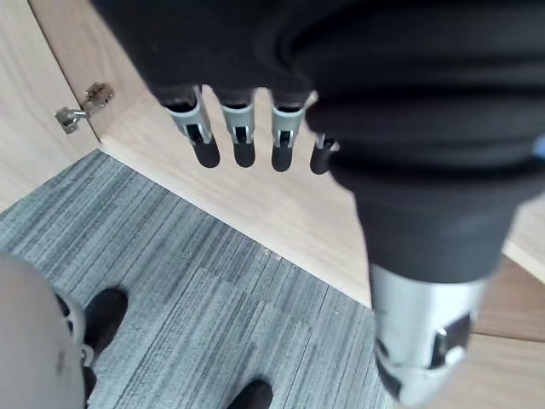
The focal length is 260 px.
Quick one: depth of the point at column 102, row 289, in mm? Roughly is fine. 491 mm
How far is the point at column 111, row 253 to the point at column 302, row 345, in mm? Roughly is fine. 459 mm
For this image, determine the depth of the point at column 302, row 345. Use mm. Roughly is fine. 601 mm
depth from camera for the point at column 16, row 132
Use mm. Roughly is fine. 333 mm
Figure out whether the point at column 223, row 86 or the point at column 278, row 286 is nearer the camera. the point at column 223, row 86
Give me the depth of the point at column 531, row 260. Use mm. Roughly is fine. 258 mm
